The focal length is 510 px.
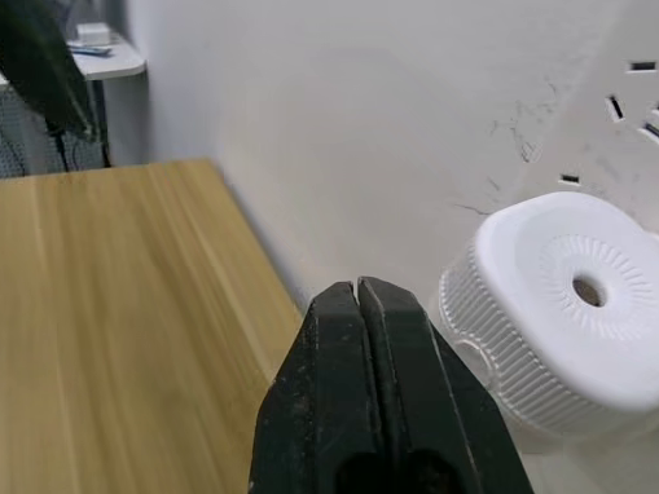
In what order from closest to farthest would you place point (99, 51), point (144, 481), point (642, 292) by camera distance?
1. point (642, 292)
2. point (144, 481)
3. point (99, 51)

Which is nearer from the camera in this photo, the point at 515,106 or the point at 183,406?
the point at 515,106

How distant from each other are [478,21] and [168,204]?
0.424 m

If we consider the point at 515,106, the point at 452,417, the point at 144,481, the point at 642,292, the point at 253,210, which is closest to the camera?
the point at 452,417

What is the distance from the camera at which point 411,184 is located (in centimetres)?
27.8

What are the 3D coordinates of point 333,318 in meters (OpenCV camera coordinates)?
(0.001, 0.011, 0.078)

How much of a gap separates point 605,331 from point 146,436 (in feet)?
1.104

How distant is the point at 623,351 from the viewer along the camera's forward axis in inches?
4.15

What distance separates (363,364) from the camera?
2.73 inches

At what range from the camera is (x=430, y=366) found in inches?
2.70

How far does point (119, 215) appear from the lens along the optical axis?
532mm

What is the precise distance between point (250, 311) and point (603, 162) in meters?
0.354

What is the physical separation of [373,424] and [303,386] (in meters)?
0.011

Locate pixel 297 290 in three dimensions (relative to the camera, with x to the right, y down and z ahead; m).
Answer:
(-0.030, 0.041, 0.477)

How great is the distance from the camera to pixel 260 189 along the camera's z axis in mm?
507

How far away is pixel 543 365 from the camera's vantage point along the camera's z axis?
10.1 centimetres

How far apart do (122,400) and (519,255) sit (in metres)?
0.349

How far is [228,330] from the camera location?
440 millimetres

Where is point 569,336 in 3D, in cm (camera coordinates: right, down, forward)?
(5.0, 1.9, 10.4)

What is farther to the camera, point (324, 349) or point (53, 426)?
point (53, 426)

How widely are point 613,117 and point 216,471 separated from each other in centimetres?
32.3

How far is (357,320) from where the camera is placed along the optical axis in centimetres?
7.8

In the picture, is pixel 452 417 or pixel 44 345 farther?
pixel 44 345
